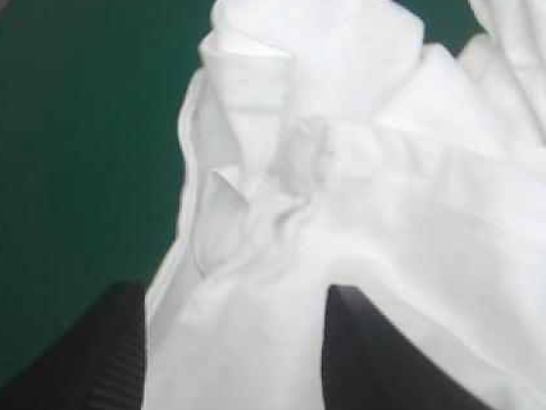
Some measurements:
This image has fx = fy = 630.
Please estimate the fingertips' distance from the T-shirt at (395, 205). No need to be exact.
approx. 6 in
